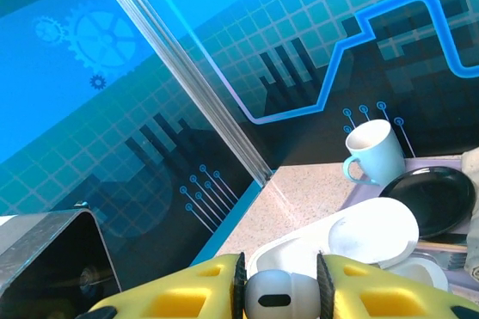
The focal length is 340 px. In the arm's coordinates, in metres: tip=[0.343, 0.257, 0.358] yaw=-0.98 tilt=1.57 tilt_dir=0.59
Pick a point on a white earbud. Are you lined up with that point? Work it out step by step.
White earbud: pixel (281, 298)
Spot straight below the gripper: (281, 272)
Error right in the picture ≈ 0.001 m
Error up in the picture ≈ -0.011 m
Picture right, in the arm's axes = (cos(yaw), sin(yaw)) = (cos(-0.98), sin(-0.98)) = (0.557, -0.830)
Picture up, in the arm's axes = (-sin(yaw), cos(yaw)) = (0.830, 0.557)
Move = error right × picture right + error up × picture up = 0.001 × (0.557, -0.830) + (-0.011) × (0.830, 0.557) = (-0.009, -0.007) m
Target = tip + move = (0.343, 0.257) + (-0.009, -0.007) = (0.334, 0.250) m
Distance to move = √((-0.009)² + (-0.007)²) = 0.011 m
Lined up (within 0.02 m)? 0.011 < 0.02, so yes
